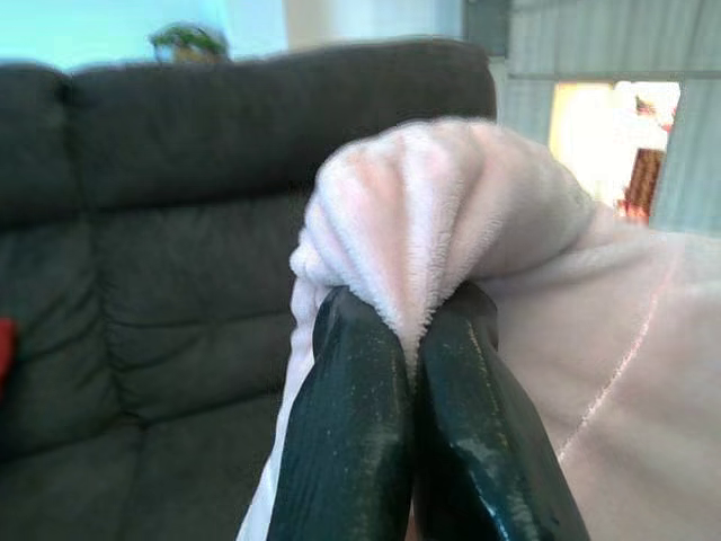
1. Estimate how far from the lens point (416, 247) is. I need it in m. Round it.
0.08
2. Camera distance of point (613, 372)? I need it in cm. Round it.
10
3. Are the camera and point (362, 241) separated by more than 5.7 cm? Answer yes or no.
Yes
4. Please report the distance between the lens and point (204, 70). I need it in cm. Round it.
68
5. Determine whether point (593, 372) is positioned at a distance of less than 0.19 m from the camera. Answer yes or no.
Yes
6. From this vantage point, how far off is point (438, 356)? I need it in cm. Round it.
6
